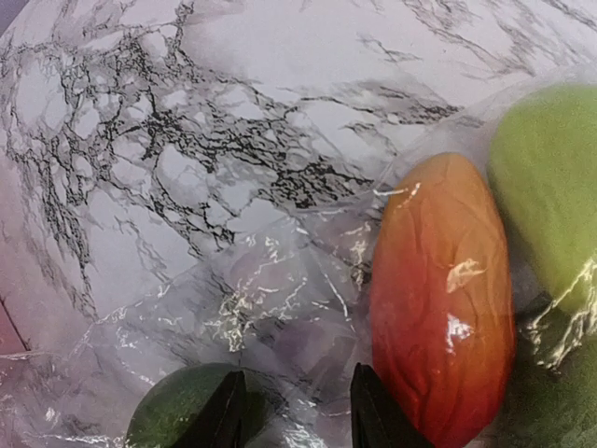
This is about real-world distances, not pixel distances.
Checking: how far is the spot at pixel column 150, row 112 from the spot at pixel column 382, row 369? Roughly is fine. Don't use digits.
One hundred seventy-two millimetres
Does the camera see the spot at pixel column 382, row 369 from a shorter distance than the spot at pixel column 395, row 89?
Yes
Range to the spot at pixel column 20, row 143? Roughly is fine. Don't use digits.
One hundred eighty-six millimetres
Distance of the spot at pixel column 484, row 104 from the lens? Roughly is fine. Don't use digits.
One hundred forty millimetres
